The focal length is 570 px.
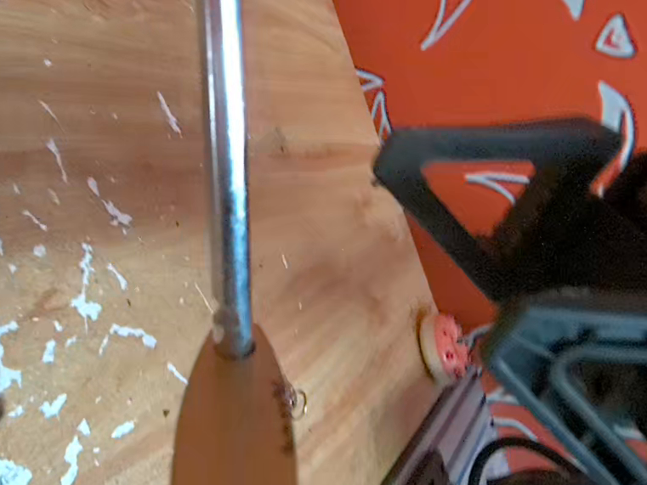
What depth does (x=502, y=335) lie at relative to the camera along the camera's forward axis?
118 millimetres

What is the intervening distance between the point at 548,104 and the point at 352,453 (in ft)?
1.48

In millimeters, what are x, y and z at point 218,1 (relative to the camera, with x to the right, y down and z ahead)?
(-13, -28, 69)

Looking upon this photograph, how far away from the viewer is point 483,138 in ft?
0.60

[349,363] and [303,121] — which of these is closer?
[349,363]

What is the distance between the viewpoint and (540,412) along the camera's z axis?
0.13 meters

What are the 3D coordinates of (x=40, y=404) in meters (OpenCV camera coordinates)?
(-0.123, 0.065, 0.235)

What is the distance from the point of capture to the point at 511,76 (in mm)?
708

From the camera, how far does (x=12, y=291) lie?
0.772 feet

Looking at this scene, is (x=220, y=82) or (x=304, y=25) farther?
(x=304, y=25)

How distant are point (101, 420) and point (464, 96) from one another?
1.968 ft

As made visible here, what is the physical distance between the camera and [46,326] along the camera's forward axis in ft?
0.81

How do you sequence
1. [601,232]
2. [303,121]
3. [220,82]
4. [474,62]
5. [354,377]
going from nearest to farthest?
[220,82], [601,232], [354,377], [303,121], [474,62]

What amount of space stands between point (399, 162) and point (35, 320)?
17.3 cm

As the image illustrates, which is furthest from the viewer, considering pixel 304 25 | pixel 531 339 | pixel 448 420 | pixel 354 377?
pixel 448 420

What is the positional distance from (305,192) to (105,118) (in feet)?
0.72

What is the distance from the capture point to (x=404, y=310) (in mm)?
620

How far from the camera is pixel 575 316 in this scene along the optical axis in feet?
0.38

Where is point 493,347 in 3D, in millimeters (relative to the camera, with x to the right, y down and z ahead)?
(32, 19, 120)

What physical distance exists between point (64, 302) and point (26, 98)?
99 millimetres

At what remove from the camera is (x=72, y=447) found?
244mm

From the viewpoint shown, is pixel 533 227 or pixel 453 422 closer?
pixel 533 227

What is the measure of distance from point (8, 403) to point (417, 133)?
0.19 meters
